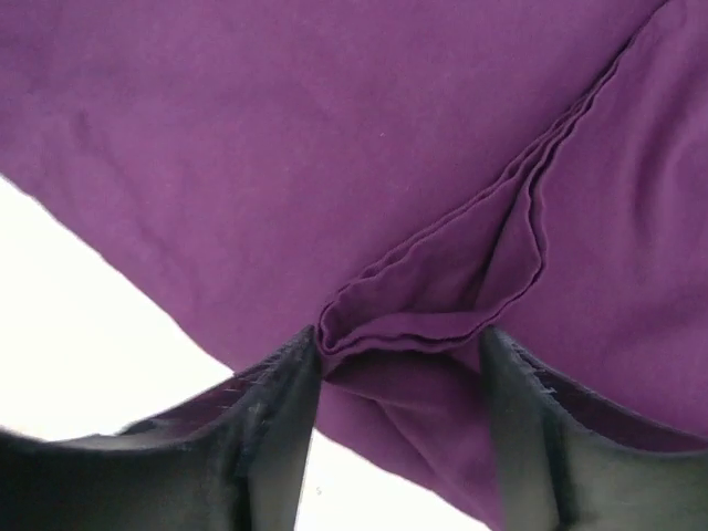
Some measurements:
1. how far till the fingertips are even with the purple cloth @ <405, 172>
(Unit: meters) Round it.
0.07 m
